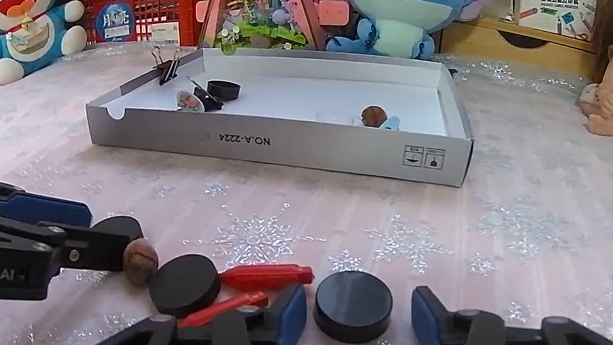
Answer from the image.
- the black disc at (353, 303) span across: 3.0 cm
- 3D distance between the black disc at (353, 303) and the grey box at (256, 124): 15.5 cm
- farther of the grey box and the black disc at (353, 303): The grey box
